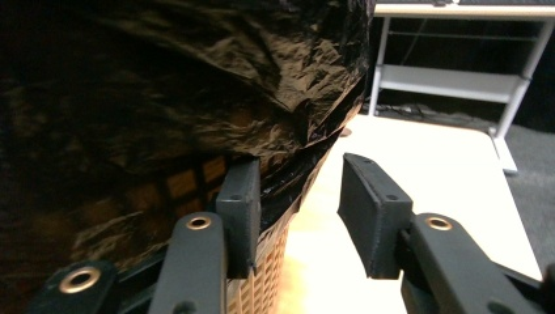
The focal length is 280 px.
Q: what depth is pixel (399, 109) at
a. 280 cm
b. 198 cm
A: b.
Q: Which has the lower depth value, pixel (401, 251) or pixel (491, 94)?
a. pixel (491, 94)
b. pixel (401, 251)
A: b.
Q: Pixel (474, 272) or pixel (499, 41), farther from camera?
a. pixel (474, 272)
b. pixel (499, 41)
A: b.
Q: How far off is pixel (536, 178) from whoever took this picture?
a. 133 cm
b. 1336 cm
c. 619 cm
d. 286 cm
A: a.
